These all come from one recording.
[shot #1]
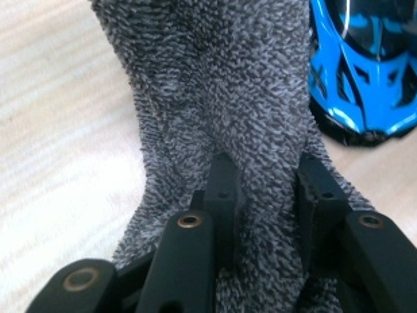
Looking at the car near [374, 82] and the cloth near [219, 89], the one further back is the car.
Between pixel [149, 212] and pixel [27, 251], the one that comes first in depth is pixel [149, 212].
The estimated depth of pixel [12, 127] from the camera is 12.5 cm.
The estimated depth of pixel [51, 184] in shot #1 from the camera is 12.1 cm.
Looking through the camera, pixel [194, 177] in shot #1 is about 9.3 cm away.
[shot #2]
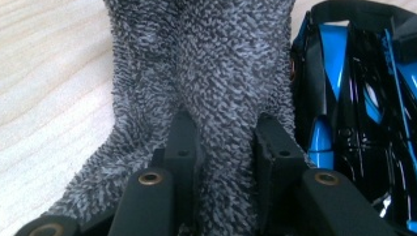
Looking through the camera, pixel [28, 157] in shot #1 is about 12.3 cm away.
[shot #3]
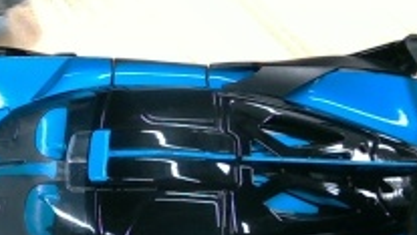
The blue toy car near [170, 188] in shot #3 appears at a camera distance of 8.9 cm.
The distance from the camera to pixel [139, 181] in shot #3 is 8.8 cm.
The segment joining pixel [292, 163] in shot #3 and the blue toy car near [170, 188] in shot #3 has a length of 2.7 cm.
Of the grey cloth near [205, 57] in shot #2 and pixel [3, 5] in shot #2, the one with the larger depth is pixel [3, 5] in shot #2.
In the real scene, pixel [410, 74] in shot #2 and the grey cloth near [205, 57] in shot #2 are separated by 9.4 cm, point to point.
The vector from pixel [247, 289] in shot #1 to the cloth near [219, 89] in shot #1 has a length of 5.5 cm.
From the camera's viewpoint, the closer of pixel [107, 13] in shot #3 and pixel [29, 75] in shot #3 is pixel [29, 75] in shot #3.
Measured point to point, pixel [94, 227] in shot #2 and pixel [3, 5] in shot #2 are 11.5 cm apart.
